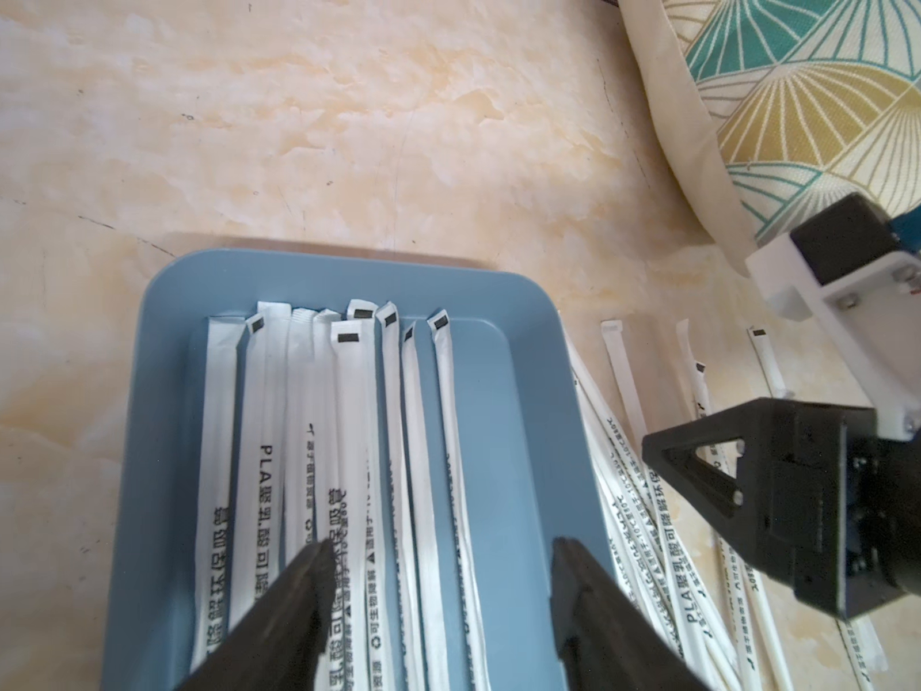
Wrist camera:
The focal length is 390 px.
**If the end effector should aim straight at the patterned pillow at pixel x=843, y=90, what in-plane move is needed?**
The move is 24.2 cm to the right and 10.9 cm up.

**Estimate how far from the lens the patterned pillow is.**
Around 23.1 cm.

